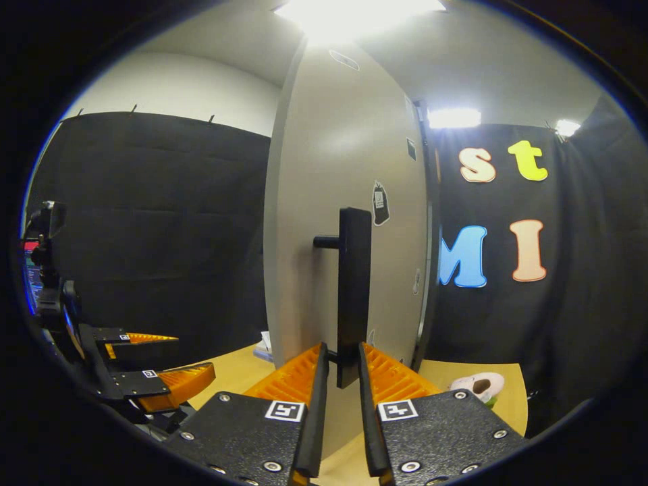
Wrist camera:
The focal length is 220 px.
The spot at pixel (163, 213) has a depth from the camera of 669 mm.
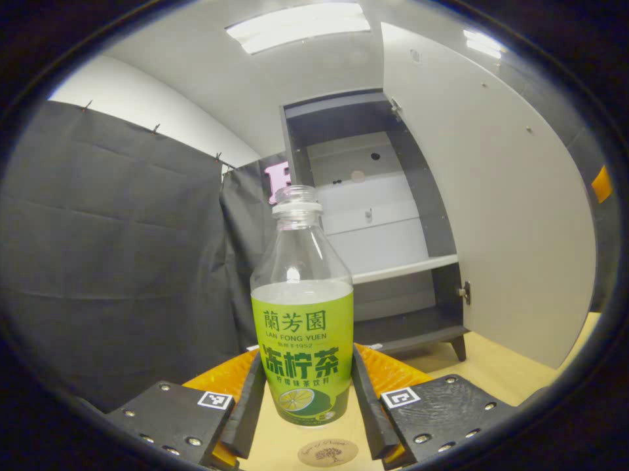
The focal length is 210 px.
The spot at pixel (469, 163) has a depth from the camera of 290 mm.
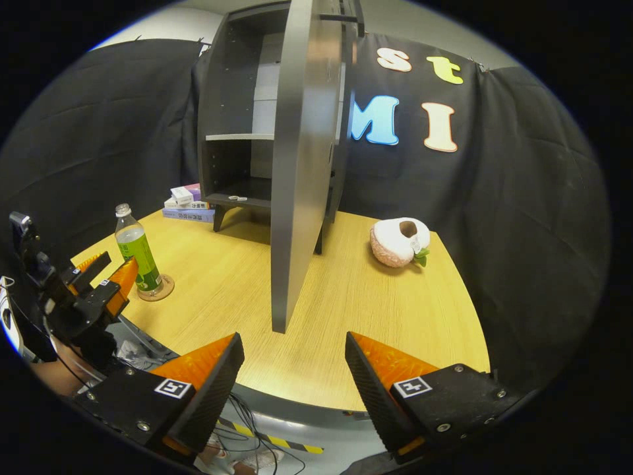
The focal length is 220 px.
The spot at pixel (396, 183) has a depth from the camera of 795 mm.
